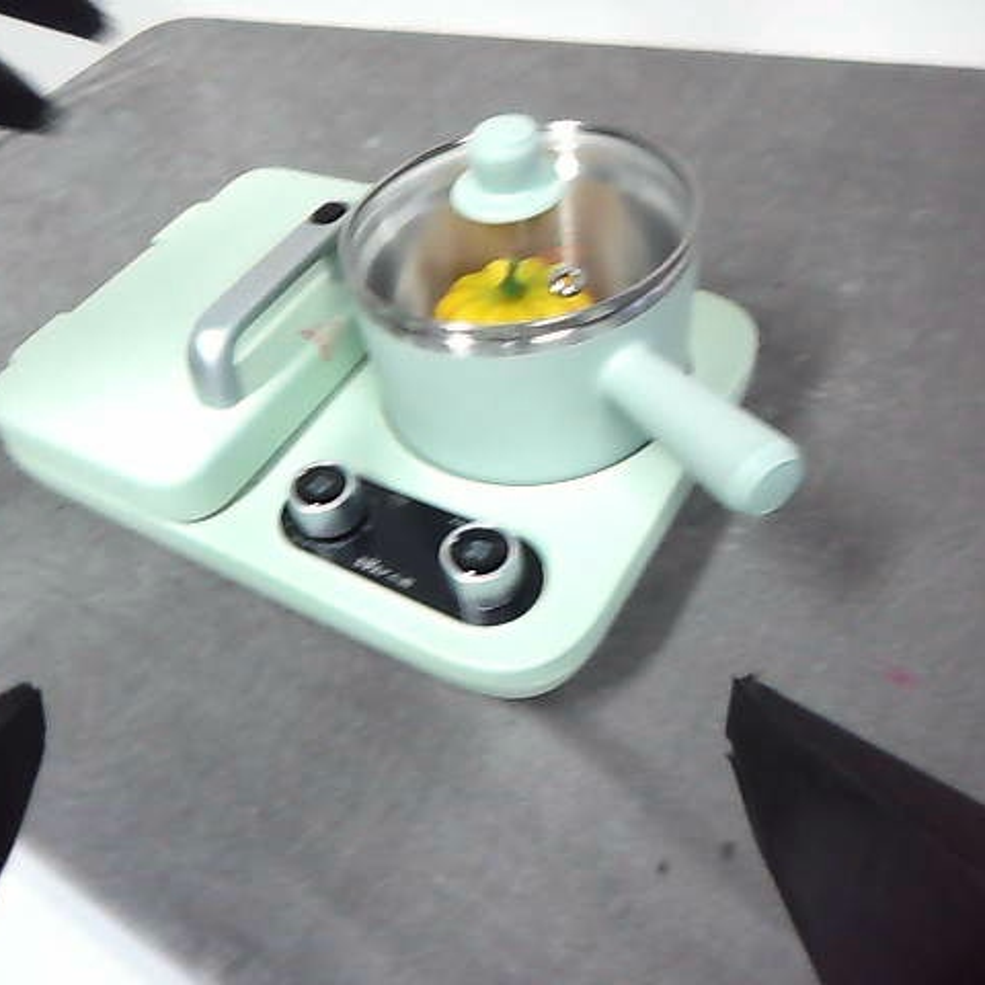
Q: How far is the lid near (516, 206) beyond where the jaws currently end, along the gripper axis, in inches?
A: 11.6 in
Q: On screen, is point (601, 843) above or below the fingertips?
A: Below
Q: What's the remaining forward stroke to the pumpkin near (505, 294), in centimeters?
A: 32.6 cm
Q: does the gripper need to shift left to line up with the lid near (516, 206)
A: Nope
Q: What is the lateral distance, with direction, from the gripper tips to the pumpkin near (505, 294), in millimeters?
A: 56 mm to the right
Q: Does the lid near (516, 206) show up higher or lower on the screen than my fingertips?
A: Higher
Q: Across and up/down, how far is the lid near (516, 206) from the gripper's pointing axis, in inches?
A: 2.1 in to the right, 1.7 in up
